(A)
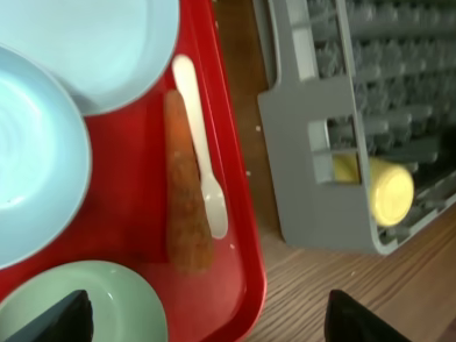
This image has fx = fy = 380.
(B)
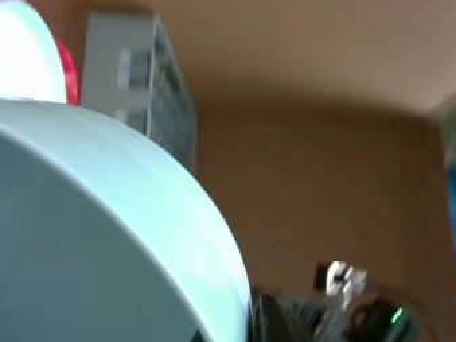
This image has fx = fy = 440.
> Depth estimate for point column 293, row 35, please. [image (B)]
Looks like 72.0 centimetres.
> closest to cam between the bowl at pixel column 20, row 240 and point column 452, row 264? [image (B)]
Looks like the bowl at pixel column 20, row 240.
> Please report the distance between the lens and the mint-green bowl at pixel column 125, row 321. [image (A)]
27.0 centimetres.
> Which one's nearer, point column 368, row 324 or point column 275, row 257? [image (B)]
Point column 368, row 324 is closer.
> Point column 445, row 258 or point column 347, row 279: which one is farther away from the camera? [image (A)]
Point column 445, row 258 is further.
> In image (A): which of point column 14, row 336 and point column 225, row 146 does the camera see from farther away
point column 225, row 146
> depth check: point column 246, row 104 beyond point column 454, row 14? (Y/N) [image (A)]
N.
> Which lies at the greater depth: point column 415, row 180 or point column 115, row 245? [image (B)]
I'd go with point column 415, row 180.
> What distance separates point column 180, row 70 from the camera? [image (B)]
About 86.2 centimetres.
